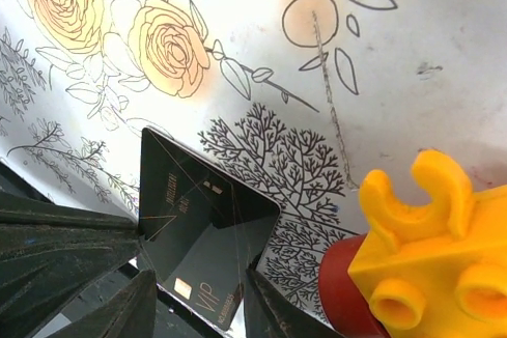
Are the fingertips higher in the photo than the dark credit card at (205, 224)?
No.
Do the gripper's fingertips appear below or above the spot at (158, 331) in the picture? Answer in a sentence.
The gripper's fingertips appear above the spot at (158, 331) in the picture.
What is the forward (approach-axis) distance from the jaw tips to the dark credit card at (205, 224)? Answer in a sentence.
The forward distance from the fingertips along the approach axis to the dark credit card at (205, 224) is 1.4 centimeters.
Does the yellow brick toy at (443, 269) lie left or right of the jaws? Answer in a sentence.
Relative to the end effector, the yellow brick toy at (443, 269) falls on the right.
